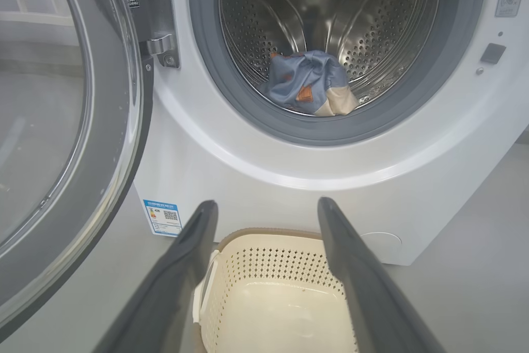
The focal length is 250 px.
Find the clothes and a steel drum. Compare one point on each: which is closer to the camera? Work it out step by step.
Clothes: at (308, 81), depth ≈ 38.6 cm
Steel drum: at (358, 21), depth ≈ 54.8 cm
Comparison: 38.6 < 54.8
Closer: clothes
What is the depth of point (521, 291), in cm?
51.0
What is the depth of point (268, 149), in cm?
38.1
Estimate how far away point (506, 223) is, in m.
0.67
